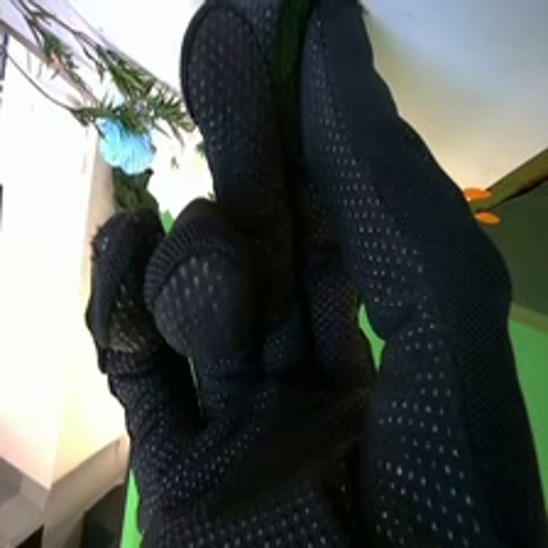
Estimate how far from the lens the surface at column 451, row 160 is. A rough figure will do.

about 13cm

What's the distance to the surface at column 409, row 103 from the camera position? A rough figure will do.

about 11cm

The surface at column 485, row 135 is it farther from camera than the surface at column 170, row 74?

no

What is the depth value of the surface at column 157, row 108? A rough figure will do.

about 16cm

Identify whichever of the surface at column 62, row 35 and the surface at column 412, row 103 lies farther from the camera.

the surface at column 62, row 35

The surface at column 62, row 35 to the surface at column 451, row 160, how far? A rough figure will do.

about 21cm

